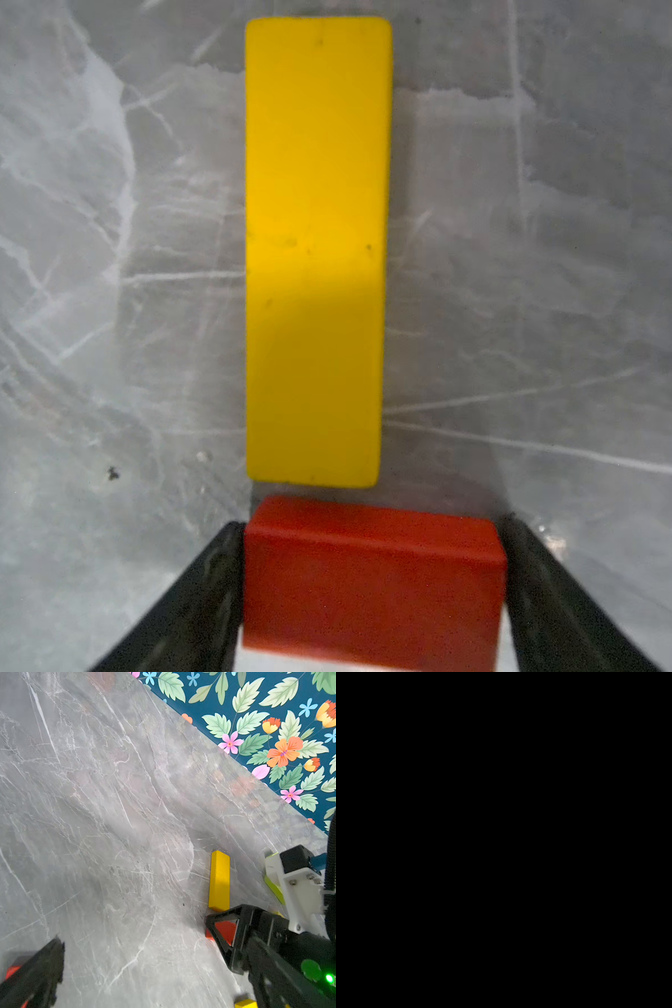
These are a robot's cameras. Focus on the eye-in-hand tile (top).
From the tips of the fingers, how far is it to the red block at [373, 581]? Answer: 0.5 inches
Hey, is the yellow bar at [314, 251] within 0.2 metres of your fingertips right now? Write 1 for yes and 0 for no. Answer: 1
